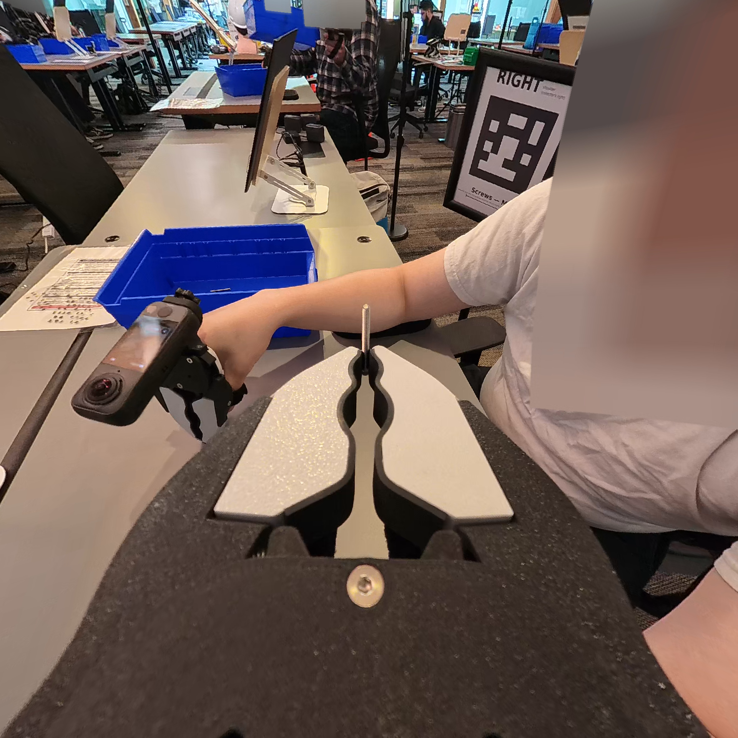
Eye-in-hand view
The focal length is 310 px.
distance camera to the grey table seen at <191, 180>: 1.07 m.
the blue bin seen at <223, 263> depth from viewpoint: 0.60 m.
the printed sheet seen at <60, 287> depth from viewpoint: 0.59 m.
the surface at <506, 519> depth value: 0.06 m.
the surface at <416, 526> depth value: 0.07 m.
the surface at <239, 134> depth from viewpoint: 1.47 m.
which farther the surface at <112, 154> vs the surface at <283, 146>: The surface at <112, 154>.
